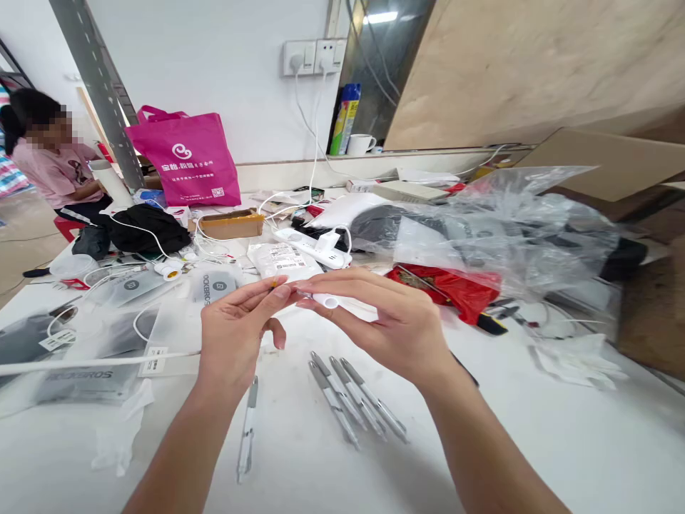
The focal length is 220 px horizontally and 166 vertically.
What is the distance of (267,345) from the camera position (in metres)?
0.393

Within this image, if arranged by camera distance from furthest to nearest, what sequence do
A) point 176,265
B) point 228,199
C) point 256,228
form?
point 228,199, point 256,228, point 176,265

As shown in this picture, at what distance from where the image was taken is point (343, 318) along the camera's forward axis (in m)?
0.204

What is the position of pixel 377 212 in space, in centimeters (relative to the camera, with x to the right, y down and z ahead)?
(8.1, -15.4, 65.8)

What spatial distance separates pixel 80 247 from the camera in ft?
1.317

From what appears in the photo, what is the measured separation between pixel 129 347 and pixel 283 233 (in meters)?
0.491

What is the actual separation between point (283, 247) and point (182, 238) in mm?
305

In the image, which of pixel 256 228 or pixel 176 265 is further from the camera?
pixel 256 228

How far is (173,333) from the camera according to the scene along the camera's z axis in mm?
326

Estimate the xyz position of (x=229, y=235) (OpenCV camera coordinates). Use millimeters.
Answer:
(-328, -89, 605)

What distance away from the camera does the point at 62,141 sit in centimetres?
73.7

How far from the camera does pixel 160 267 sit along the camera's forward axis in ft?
1.380

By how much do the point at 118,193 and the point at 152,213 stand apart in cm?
37.4

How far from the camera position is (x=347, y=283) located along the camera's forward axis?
18.9cm

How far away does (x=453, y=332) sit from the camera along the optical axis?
56.2 cm

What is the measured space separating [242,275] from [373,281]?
388mm

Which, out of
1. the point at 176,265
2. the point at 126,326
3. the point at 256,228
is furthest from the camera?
the point at 256,228

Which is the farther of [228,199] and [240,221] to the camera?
[228,199]

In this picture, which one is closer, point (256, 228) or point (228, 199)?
point (256, 228)

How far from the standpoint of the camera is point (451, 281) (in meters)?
0.575

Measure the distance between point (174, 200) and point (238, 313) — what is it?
0.744 metres

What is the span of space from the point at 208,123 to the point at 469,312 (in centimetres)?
91.6

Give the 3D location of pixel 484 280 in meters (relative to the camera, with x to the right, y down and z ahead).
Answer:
(0.260, 0.063, 0.561)
